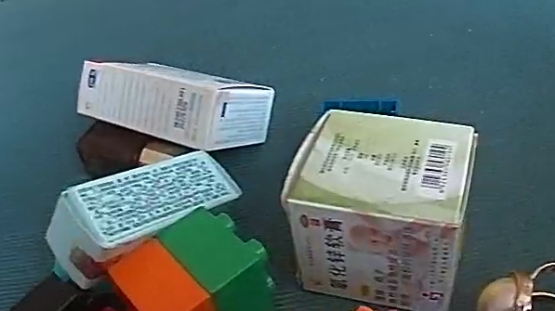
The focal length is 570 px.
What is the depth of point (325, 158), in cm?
17.1
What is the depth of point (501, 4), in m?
0.328
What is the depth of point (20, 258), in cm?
20.0
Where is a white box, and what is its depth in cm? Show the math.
Location: (199, 110)
Edge pixels: (167, 138), (181, 68)
Size in pixels = √((181 - 167)² + (138 - 68)²) = 71 px
Physical size ≈ 2.7 cm
Distance from the camera = focal length × physical size / size in pixels = 570 × 2.7 / 71 = 21.7 cm
